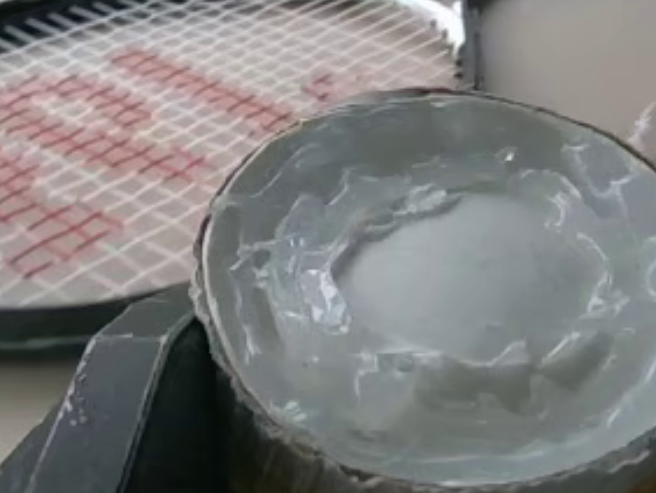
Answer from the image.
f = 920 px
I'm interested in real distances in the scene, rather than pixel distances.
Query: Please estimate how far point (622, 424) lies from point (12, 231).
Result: 0.295 metres.
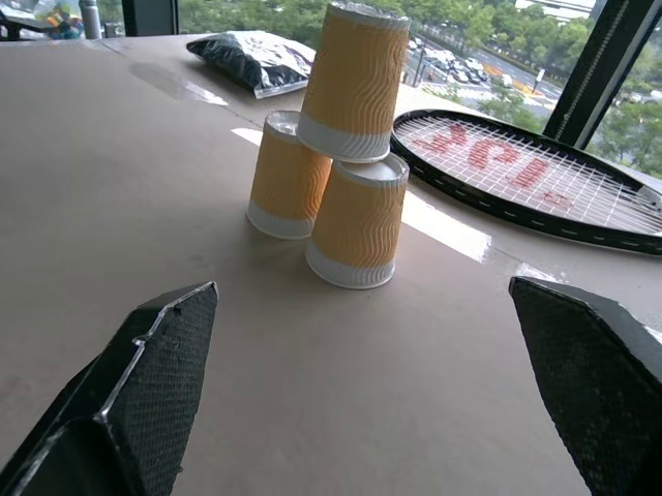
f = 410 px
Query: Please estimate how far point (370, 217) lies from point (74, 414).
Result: 0.221 metres.
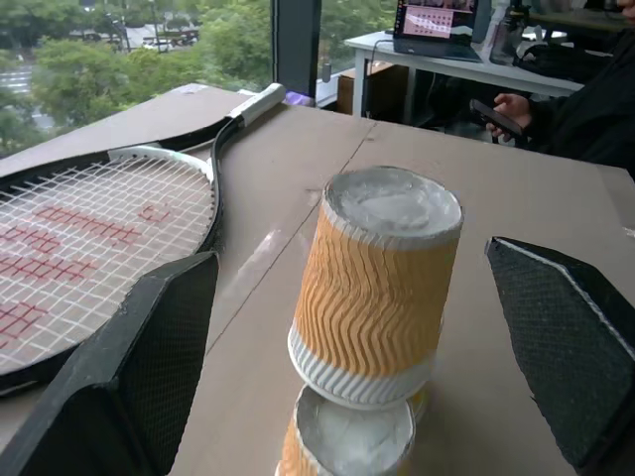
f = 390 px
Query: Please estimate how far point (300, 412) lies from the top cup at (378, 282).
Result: 0.079 metres.
